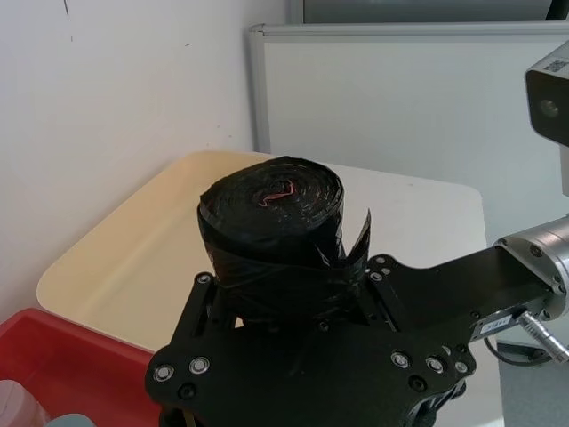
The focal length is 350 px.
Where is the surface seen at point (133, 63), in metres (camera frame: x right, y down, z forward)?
(-0.225, -0.227, 0.522)

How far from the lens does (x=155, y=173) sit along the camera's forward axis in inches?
23.75

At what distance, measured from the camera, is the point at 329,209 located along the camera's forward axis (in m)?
0.123

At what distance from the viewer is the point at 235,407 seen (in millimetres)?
96

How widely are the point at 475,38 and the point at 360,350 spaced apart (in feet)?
2.763

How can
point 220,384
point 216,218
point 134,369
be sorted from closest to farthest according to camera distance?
point 220,384 → point 216,218 → point 134,369

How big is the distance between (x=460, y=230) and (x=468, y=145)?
0.325m

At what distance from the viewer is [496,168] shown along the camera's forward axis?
0.850 m

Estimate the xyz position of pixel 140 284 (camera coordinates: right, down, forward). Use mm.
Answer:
(-206, 100, 505)

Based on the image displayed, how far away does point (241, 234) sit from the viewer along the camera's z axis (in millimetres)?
116

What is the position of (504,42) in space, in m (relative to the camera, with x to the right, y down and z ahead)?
(0.462, -0.361, 0.723)

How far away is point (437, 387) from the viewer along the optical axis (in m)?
0.098

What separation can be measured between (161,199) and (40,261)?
208 mm

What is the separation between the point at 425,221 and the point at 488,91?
1.220 feet

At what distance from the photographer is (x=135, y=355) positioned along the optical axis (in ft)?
1.062

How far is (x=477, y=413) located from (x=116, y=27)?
2.180ft

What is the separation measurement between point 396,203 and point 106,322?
0.546m

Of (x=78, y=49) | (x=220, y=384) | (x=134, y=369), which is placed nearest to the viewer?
(x=220, y=384)

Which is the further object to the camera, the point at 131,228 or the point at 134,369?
the point at 131,228

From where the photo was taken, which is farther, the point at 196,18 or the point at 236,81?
the point at 236,81

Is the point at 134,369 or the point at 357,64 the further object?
the point at 357,64

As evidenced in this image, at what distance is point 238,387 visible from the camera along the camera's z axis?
101 mm

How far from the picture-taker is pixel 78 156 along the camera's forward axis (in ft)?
1.495
